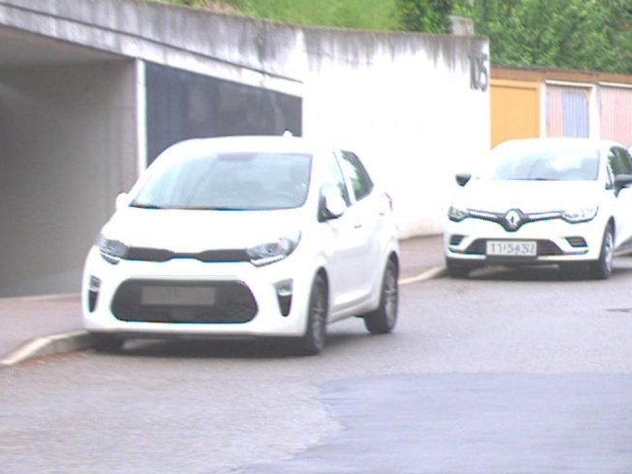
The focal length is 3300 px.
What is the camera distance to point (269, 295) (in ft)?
72.4

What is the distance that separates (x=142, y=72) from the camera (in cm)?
3334

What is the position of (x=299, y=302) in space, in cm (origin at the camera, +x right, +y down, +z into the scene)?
(-11, 44, 2216)

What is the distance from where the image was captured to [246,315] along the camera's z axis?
22243 mm

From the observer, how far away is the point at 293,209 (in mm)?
22139

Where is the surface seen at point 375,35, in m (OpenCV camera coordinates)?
(0.73, -2.45, 40.16)

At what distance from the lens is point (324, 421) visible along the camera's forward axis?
18.0 m

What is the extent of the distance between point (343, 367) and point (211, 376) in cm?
128

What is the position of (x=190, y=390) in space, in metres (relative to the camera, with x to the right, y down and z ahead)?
(-0.77, 0.94, 20.24)

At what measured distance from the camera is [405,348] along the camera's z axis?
79.0 ft

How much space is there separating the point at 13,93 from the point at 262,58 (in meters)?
3.08

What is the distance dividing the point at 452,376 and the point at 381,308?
2.77 m

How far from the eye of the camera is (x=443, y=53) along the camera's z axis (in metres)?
42.7

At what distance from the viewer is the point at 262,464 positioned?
1579cm

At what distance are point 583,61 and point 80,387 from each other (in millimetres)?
45782

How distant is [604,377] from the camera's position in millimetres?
21046
